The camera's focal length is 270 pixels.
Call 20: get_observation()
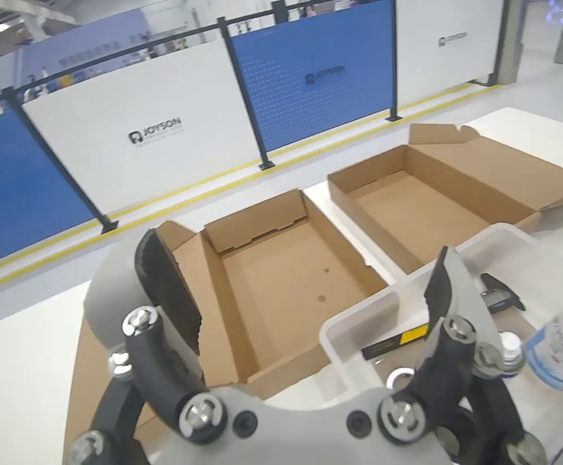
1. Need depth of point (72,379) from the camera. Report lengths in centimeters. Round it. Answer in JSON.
{"result_cm": 43}
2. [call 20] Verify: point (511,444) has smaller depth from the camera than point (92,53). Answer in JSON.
{"result": true}
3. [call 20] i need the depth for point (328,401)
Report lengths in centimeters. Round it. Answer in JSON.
{"result_cm": 33}
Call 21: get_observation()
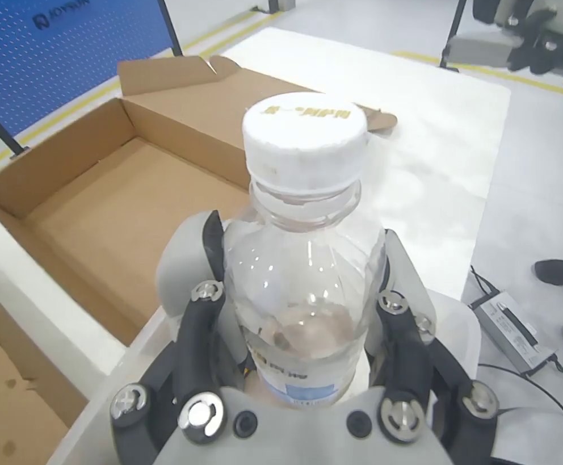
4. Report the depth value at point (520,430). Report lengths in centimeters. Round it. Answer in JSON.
{"result_cm": 50}
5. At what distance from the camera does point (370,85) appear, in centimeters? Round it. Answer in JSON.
{"result_cm": 51}
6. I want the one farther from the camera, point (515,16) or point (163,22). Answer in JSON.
{"result": "point (163,22)"}
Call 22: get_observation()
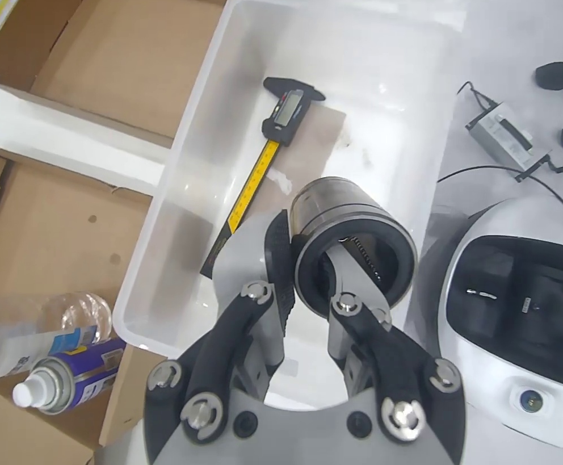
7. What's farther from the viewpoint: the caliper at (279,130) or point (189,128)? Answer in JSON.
{"result": "caliper at (279,130)"}
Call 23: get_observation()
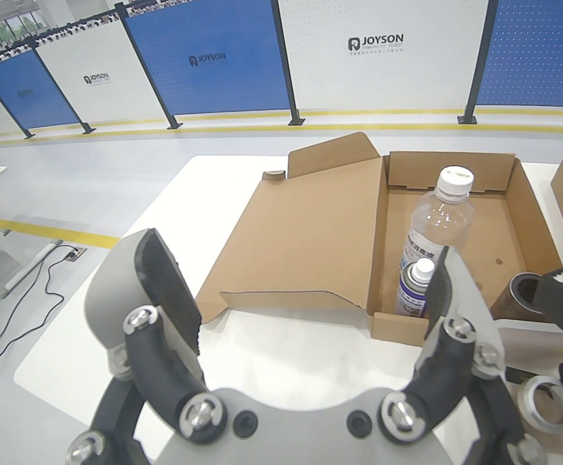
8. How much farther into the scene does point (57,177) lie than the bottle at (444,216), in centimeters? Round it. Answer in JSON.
{"result_cm": 245}
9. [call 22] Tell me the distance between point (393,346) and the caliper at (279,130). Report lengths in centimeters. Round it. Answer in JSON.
{"result_cm": 26}
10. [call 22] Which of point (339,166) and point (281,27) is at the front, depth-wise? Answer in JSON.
{"result": "point (281,27)"}
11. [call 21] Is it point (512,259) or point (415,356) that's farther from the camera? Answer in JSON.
{"result": "point (512,259)"}
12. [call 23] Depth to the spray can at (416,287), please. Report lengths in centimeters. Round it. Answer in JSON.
{"result_cm": 27}
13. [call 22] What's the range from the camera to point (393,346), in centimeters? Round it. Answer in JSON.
{"result_cm": 8}
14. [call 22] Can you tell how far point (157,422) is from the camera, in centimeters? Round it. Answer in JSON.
{"result_cm": 7}
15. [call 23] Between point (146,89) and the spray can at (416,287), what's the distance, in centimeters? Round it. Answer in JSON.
{"result_cm": 347}
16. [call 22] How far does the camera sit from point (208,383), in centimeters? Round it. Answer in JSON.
{"result_cm": 7}
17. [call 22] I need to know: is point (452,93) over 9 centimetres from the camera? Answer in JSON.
{"result": true}
